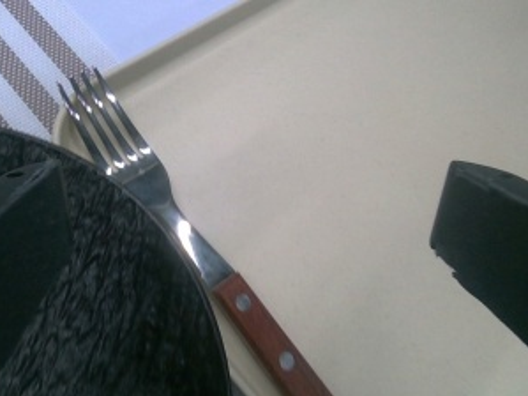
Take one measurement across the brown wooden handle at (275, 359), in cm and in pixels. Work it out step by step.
Physical span ~ 1.3 cm
Edge pixels: (266, 367), (294, 346)
Span in pixels = sqrt((294 - 266)**2 + (367 - 346)**2) = 35 px
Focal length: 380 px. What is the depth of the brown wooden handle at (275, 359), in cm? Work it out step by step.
Distance from the camera = focal length * physical span / span in pixels = 380 * 1.3 / 35 = 14.1 cm
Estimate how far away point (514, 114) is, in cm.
23.4
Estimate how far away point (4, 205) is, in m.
0.067
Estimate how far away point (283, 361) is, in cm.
14.4
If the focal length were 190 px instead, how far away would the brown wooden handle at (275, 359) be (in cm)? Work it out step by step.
Distance from the camera = focal length * physical span / span in pixels = 190 * 1.3 / 35 = 7.1 cm
